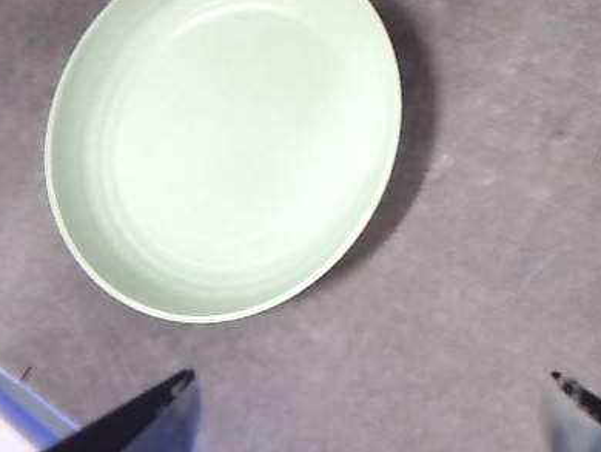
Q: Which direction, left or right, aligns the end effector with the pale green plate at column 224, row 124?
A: Left.
